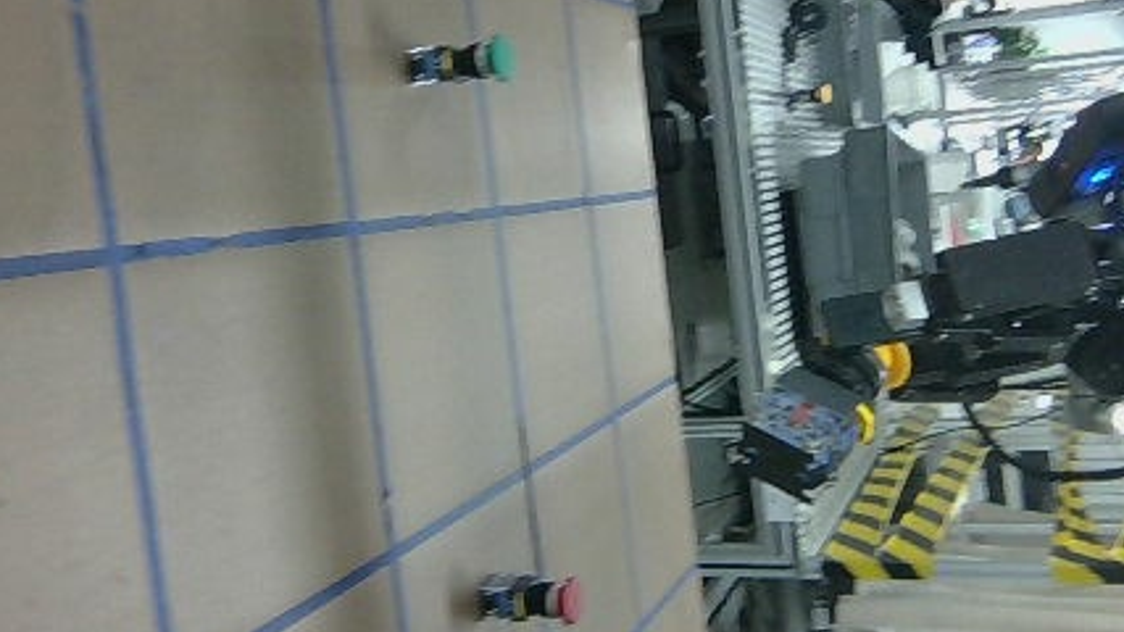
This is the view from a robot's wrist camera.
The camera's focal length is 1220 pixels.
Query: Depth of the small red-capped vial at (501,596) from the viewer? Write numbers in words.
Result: One hundred two centimetres
